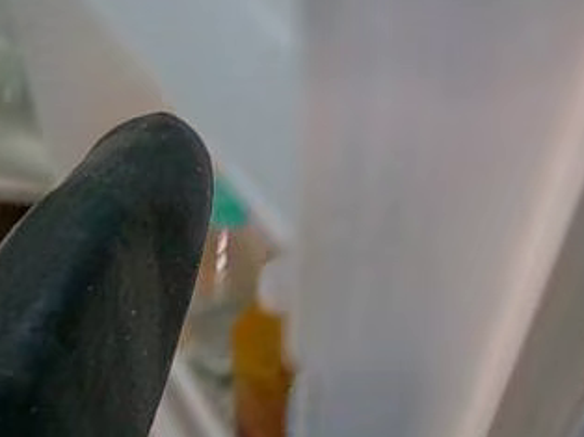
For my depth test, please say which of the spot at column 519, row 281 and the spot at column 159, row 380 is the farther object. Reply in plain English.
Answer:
Between the spot at column 519, row 281 and the spot at column 159, row 380, the one lying at greater depth is the spot at column 519, row 281.
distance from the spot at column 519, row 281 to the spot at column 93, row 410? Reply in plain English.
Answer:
Straight-line distance, the spot at column 519, row 281 to the spot at column 93, row 410: 17.1 centimetres.
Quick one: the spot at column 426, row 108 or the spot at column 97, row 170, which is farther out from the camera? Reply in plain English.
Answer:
Seen from the camera, of the spot at column 97, row 170 and the spot at column 426, row 108 the further one is the spot at column 426, row 108.
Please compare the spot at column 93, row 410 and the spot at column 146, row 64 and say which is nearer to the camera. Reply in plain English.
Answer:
Of the spot at column 93, row 410 and the spot at column 146, row 64, the camera is closer to the spot at column 93, row 410.
